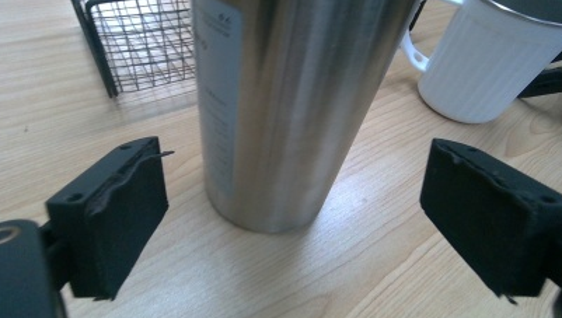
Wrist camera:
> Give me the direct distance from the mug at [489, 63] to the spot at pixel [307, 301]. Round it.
23 cm
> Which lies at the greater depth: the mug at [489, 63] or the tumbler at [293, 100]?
the mug
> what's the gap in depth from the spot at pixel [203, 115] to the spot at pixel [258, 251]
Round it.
4 cm
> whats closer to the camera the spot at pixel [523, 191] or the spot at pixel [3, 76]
the spot at pixel [523, 191]
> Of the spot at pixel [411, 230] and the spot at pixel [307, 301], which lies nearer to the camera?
the spot at pixel [307, 301]
